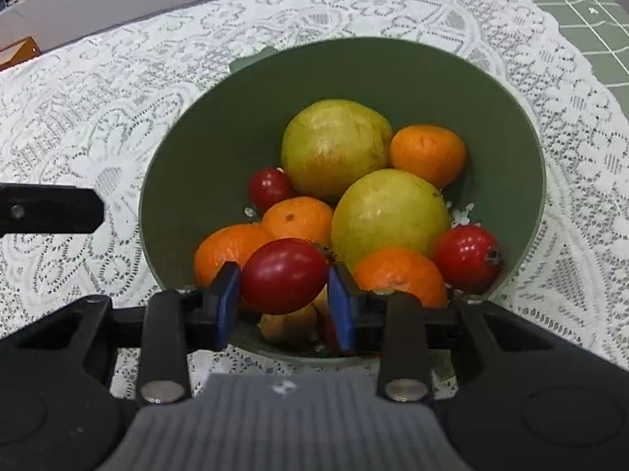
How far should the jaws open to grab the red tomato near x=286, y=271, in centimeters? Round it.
Around 3 centimeters across.
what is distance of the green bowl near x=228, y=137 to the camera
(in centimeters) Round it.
The green bowl near x=228, y=137 sits about 26 centimeters away.
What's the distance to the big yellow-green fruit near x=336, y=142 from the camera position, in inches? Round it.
The camera is 9 inches from the big yellow-green fruit near x=336, y=142.
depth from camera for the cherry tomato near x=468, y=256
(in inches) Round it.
6 inches from the camera.
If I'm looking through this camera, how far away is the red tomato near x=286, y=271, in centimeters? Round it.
It's 14 centimeters away.
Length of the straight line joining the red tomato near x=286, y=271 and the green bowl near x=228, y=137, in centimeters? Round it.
They're about 14 centimeters apart.
